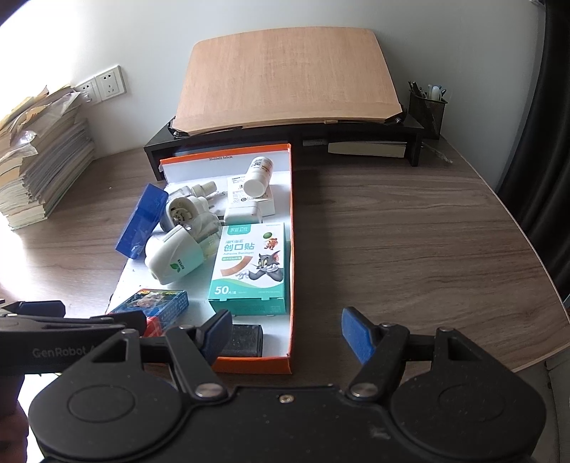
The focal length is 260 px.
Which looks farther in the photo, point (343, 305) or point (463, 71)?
point (463, 71)

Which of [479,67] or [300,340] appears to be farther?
[479,67]

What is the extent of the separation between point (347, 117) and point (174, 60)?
0.432m

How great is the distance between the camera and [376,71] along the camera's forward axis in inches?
14.99

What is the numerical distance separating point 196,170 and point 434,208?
38.2 centimetres

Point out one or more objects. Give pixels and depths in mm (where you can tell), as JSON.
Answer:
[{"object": "orange-rimmed white tray", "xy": [290, 249]}, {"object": "mesh pen holder", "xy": [425, 110]}, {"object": "tilted wooden board", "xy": [288, 78], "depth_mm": 390}, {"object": "green bandage box", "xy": [250, 267], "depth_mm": 248}]

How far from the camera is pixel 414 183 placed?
1.252 ft

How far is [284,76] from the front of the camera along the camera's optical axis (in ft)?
1.284

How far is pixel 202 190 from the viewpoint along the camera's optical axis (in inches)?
14.26

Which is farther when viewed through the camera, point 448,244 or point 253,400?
point 448,244

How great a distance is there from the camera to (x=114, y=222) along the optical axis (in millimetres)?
380

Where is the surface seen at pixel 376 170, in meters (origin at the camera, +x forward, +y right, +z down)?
(0.413, 0.148, -0.132)

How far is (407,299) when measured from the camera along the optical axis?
0.247 m

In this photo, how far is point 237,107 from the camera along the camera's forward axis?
389 millimetres

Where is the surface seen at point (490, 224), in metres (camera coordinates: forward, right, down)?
(0.309, 0.302, -0.037)

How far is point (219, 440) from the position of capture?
41mm

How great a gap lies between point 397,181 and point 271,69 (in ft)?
0.962

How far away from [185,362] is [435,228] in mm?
339
